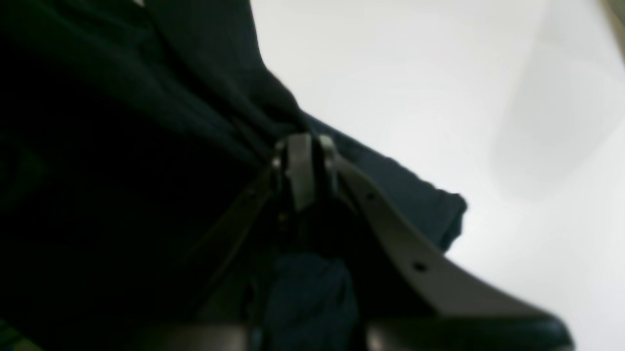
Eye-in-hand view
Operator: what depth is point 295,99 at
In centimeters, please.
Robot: 16.6
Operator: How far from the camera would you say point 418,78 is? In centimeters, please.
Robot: 20.9
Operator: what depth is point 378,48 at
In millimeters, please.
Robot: 204
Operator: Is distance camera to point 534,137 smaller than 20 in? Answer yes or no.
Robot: yes
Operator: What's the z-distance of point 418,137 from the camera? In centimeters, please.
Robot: 20.3
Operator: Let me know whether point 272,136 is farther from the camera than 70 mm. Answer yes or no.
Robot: yes
